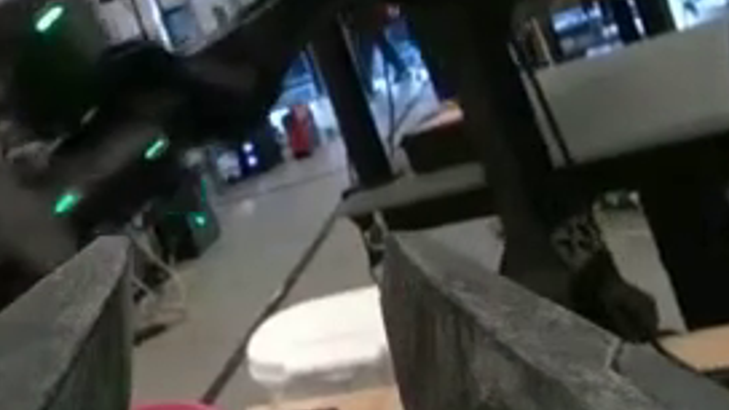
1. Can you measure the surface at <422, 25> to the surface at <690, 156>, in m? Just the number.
0.440
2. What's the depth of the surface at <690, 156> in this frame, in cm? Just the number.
97.5
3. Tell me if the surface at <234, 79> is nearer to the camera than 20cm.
no
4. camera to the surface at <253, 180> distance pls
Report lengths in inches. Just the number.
229.0
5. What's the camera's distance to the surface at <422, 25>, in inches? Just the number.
25.7
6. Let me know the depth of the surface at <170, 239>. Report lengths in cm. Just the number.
474.4
